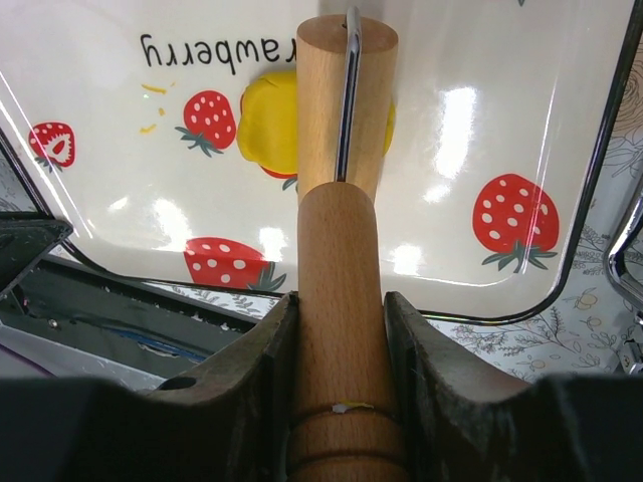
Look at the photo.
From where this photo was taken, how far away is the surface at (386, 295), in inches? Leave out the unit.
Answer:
5.3
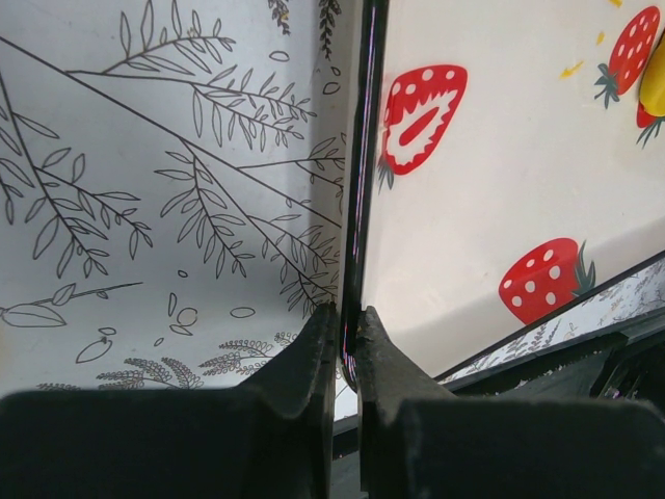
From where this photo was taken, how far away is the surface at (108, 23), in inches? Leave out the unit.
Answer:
3.4
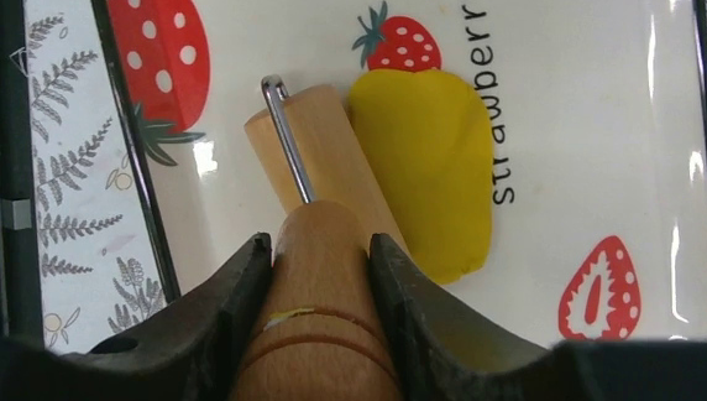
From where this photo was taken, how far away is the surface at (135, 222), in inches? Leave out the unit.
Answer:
9.3
